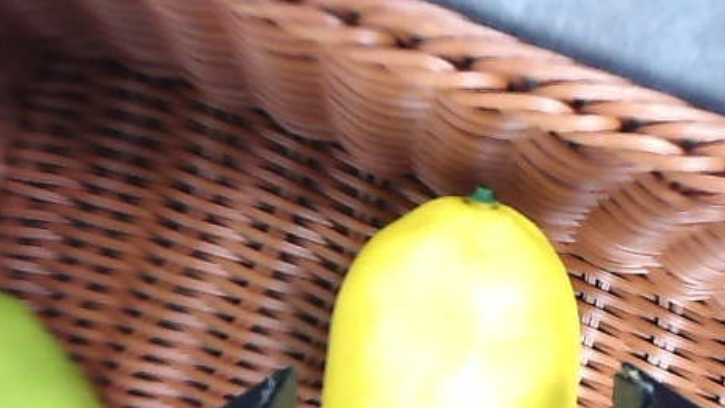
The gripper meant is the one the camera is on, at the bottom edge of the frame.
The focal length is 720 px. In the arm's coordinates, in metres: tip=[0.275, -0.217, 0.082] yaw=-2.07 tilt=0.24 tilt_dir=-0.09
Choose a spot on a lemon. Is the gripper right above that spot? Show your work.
Lemon: pixel (448, 374)
Going straight down, the gripper lands at: (460, 375)
Error right in the image ≈ -0.002 m
Error up in the image ≈ 0.000 m
Image right, in the arm's axes = (cos(yaw), sin(yaw)) = (cos(-2.07), sin(-2.07)) = (-0.479, -0.878)
Image up, in the arm's axes = (-sin(yaw), cos(yaw)) = (0.878, -0.479)
Move = error right × image right + error up × image up = -0.002 × (-0.479, -0.878) + 0.000 × (0.878, -0.479) = (0.001, 0.002) m
Goal = tip + move = (0.275, -0.217) + (0.001, 0.002) = (0.276, -0.215) m
Distance to move = √(0.001² + 0.002²) = 0.002 m
Lined up (within 0.02 m)? 0.002 < 0.02, so yes
